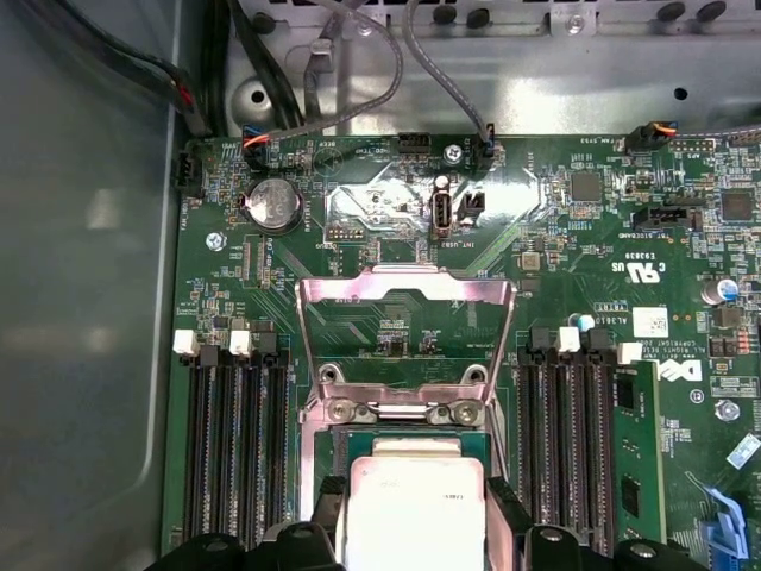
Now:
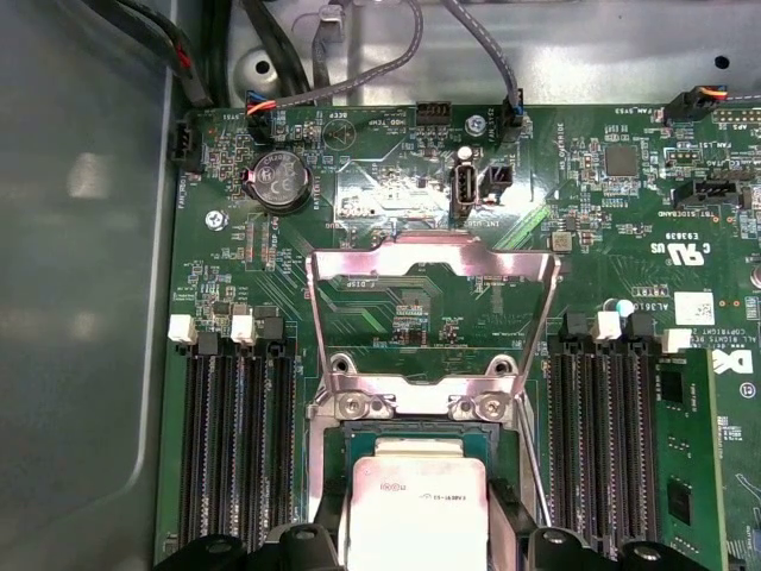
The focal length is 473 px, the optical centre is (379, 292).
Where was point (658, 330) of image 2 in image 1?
[616, 342]
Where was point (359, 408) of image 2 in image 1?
[346, 413]
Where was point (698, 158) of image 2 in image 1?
[655, 185]
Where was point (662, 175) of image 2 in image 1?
[623, 200]
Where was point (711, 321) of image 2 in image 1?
[665, 334]
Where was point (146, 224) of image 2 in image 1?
[152, 246]
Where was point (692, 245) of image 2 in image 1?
[649, 264]
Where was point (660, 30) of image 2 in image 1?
[624, 63]
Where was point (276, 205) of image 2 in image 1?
[270, 228]
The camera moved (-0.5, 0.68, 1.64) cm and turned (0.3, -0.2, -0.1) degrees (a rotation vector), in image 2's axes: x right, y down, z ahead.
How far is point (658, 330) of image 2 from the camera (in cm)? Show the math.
Match in image 1: (616, 342)
Lens distortion: small
Corrected for the turn = (616, 342) rotated by (-0.3, 0.2, 0.1) degrees = (618, 345)
Parallax in x = 618 - 658 = -40 px
Pixels from centre = 618 - 379 = 239 px
Depth = (focal length × move right - pixels from centre × move ahead) / parallax = (473 × (-0.5) - 239 × 1.64) / (-40) = (-236.5 - 391.96) / (-40) = -628.46 / (-40) = 15.7 cm
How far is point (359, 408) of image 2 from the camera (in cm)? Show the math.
Match in image 1: (346, 413)
Lens distortion: small
Corrected for the turn = (346, 413) rotated by (-0.3, 0.2, 0.1) degrees = (347, 416)
Parallax in x = 347 - 359 = -12 px
Pixels from centre = 347 - 379 = -32 px
Depth = (focal length × move right - pixels from centre × move ahead) / parallax = (473 × (-0.5) - (-32) × 1.64) / (-12) = (-236.5 - (-52.48)) / (-12) = -184.02 / (-12) = 15.3 cm
